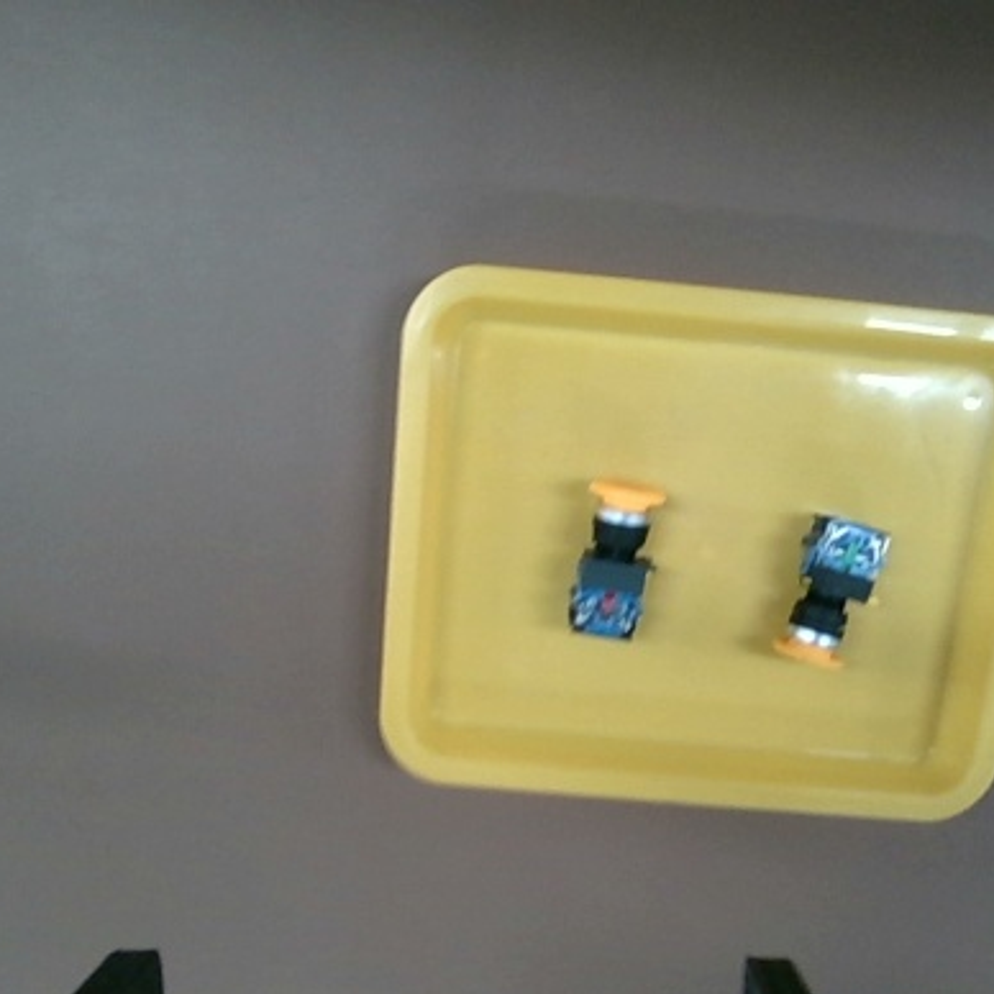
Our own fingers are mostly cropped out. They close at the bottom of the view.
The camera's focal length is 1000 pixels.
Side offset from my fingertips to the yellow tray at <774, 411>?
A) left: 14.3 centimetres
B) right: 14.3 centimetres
B
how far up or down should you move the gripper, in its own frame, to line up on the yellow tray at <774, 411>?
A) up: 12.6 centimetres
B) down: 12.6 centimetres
A
